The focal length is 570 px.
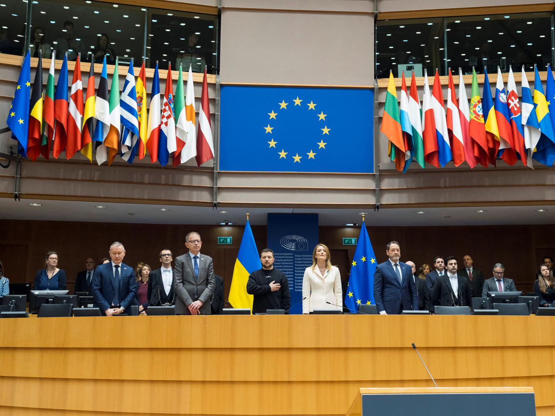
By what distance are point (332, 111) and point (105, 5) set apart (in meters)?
4.55

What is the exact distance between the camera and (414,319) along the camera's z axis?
4.43 meters

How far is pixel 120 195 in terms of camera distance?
9858 mm

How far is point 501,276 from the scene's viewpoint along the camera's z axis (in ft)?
30.0

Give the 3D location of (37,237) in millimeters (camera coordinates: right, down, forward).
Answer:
(-5129, 639, 12287)

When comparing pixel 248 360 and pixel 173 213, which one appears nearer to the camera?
pixel 248 360

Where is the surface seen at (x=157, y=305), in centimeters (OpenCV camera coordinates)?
(-161, 131, 768)

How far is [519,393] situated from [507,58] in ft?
30.3

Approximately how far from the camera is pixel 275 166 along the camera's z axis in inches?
412

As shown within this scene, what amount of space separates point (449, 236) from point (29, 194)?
28.8 ft

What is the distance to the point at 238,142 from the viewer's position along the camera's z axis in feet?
34.3

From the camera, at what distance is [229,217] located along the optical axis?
11.6 meters

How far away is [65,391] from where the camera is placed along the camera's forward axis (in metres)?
4.39

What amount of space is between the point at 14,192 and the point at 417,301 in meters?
6.68

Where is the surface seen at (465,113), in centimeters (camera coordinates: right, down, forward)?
(331, -167, 995)

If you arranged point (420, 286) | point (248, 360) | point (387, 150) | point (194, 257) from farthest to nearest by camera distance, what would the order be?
point (387, 150) → point (420, 286) → point (194, 257) → point (248, 360)

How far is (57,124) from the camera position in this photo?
9406 mm

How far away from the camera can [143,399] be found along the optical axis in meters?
4.28

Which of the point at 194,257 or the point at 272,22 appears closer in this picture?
the point at 194,257

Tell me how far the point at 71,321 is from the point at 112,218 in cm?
780

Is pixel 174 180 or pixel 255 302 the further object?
pixel 174 180

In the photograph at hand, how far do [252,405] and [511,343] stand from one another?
2.08 metres

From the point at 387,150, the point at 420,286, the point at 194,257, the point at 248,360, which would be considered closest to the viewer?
the point at 248,360
